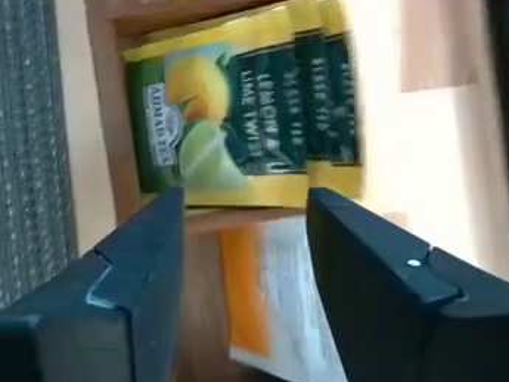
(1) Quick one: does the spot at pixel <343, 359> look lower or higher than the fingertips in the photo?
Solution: lower
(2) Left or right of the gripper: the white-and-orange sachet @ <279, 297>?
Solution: right
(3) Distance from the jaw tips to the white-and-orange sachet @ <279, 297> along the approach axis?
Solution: roughly 2.2 in
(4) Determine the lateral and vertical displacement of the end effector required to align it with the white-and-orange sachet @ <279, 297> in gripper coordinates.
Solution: right: 0.7 in, down: 2.7 in
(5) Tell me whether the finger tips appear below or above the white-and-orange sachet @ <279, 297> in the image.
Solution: above
